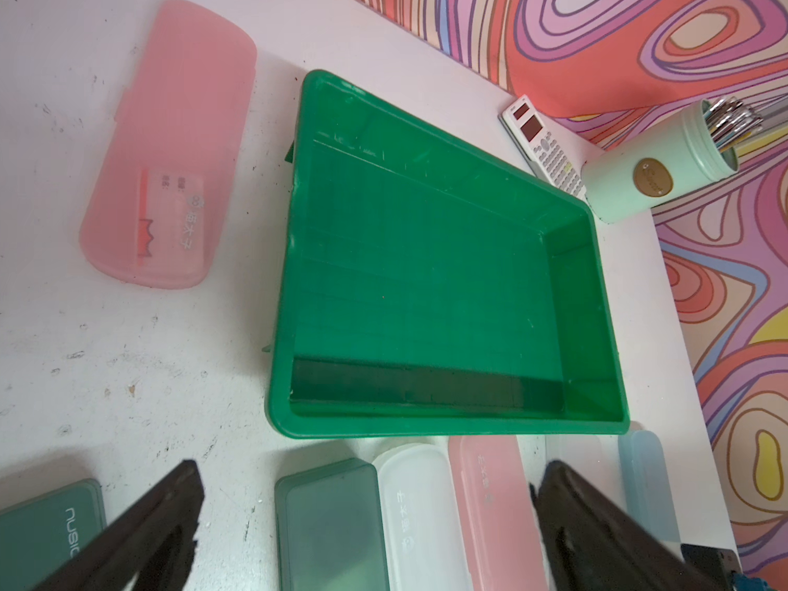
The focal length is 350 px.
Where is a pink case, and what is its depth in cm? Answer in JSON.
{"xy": [154, 221], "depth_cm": 22.4}
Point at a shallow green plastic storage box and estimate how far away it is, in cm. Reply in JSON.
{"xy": [445, 317], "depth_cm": 34.4}
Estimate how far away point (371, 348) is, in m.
0.295
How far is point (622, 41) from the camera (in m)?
0.489
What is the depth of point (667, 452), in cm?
49.4
